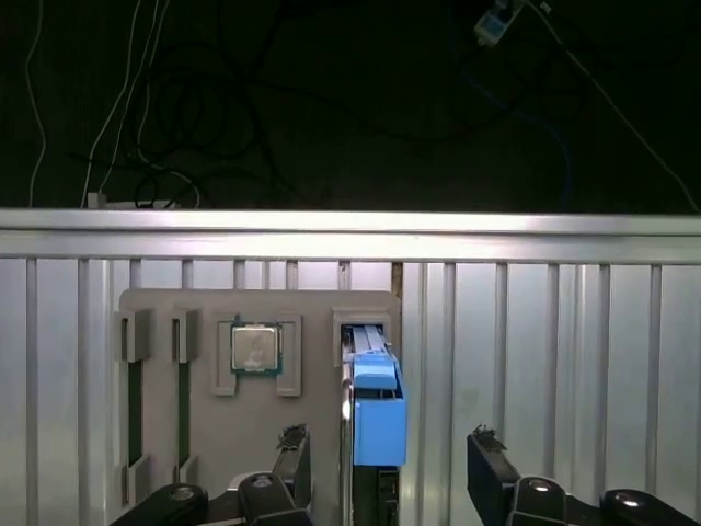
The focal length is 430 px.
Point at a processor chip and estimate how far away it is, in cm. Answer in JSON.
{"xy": [254, 350], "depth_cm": 30.8}
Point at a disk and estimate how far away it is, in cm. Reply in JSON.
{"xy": [372, 421], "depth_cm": 17.0}
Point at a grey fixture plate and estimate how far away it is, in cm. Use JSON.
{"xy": [209, 438], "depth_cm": 32.1}
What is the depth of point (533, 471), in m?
0.33
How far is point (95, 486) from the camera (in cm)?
33.0
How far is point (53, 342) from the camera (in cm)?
32.6
